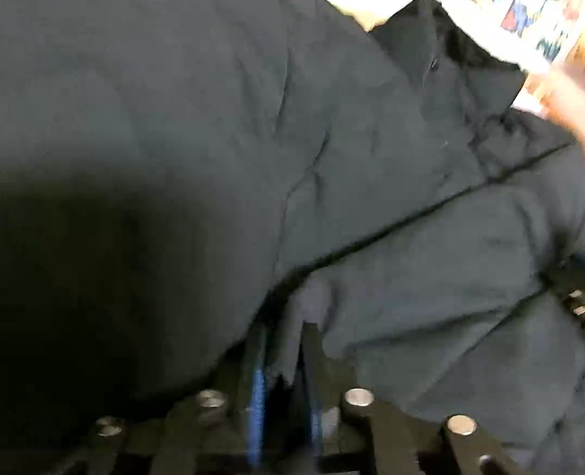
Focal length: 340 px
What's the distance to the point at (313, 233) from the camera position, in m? Depth: 0.162 metres.
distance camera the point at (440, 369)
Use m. I'd estimate 0.143 metres.
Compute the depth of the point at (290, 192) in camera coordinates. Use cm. The camera is 16.4 centimetres from the point at (290, 192).
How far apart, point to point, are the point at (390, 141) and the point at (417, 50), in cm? Around 14.9 centimetres, point to point.
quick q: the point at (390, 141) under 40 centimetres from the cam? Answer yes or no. yes
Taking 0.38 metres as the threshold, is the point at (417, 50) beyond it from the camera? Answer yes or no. no
